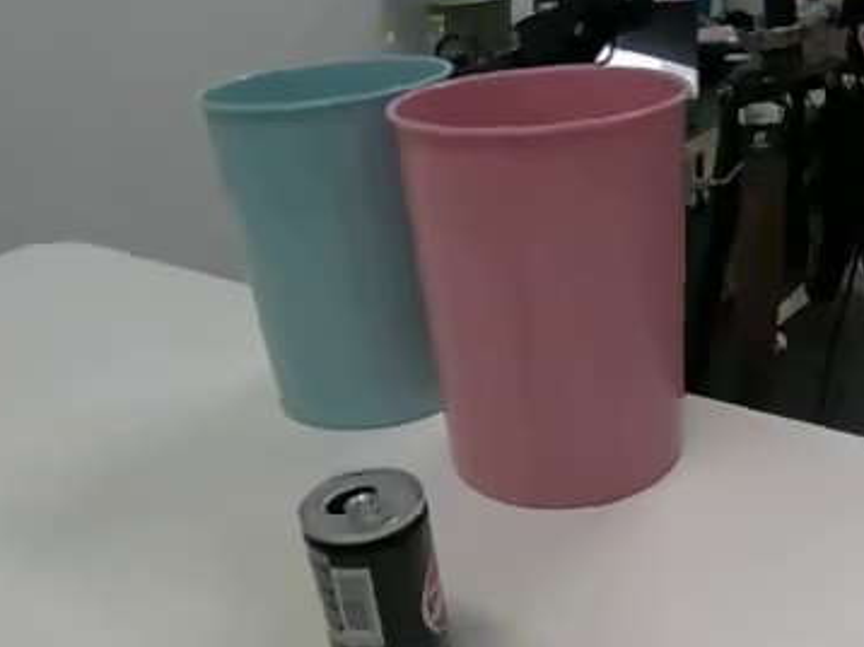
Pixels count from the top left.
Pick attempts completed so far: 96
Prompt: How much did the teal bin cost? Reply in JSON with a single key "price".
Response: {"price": "can't tell from the photo"}

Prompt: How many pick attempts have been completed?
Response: 96 pick attempts

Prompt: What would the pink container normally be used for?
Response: It's normally used as a bin for holding trash.

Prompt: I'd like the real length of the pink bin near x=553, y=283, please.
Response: ~26.7 cm

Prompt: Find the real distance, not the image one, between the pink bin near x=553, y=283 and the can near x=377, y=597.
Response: ~18.7 cm

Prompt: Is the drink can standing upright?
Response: Yes, it's upright.

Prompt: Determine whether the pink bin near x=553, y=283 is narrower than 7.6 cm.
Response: no

